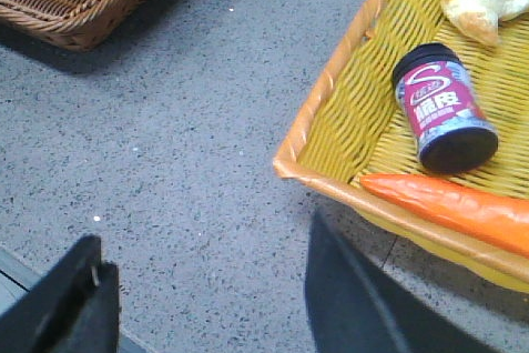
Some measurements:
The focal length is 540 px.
From the image, estimate how long the small can really is. Report lengths in m. Tell me briefly.
Answer:
0.088 meters end to end.
